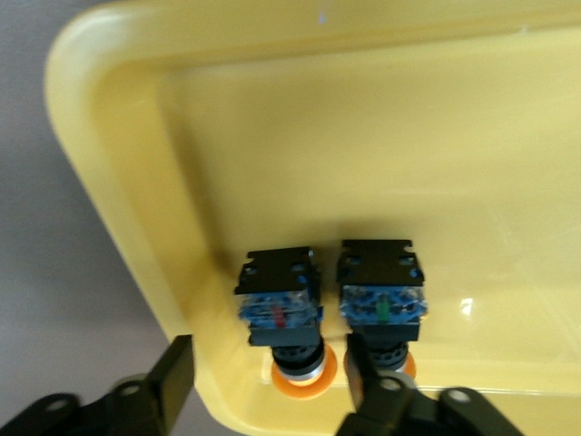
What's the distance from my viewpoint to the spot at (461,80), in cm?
About 11.9 centimeters.
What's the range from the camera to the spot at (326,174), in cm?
About 14.8 centimeters.
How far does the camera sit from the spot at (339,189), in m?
About 0.151 meters.
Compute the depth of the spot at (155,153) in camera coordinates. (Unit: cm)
About 14.1 centimeters.
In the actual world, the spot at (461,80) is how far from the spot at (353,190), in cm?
About 5.7 centimeters.
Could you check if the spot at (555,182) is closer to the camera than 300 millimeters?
Yes.
